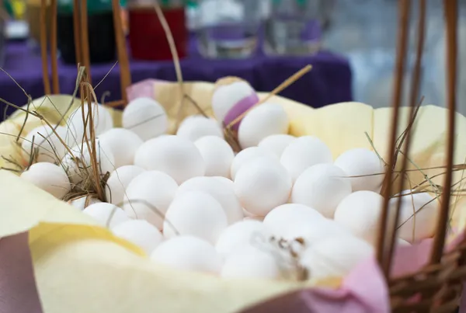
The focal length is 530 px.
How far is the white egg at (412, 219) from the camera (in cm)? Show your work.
Opposite edges: (411, 190), (411, 243)
Physical size: about 4.1 cm
Apparent size = 243 - 190 = 53 px
Depth = focal length * physical size / apparent size = 530 * 4.1 / 53 = 41.0 cm
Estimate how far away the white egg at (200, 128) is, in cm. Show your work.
Opposite edges: (176, 134), (220, 128)
Physical size: about 4.8 cm
Apparent size = sqrt((220 - 176)^2 + (134 - 128)^2) = 44 px
Depth = focal length * physical size / apparent size = 530 * 4.8 / 44 = 57.8 cm
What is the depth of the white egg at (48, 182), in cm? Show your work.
Opposite edges: (29, 167), (70, 189)
Physical size: about 4.0 cm
Apparent size = sqrt((70 - 29)^2 + (189 - 167)^2) = 47 px
Depth = focal length * physical size / apparent size = 530 * 4.0 / 47 = 45.1 cm
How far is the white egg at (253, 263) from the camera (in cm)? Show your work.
Opposite edges: (221, 269), (279, 270)
Physical size: about 3.5 cm
Apparent size = sqrt((279 - 221)^2 + (270 - 269)^2) = 58 px
Depth = focal length * physical size / apparent size = 530 * 3.5 / 58 = 32.0 cm
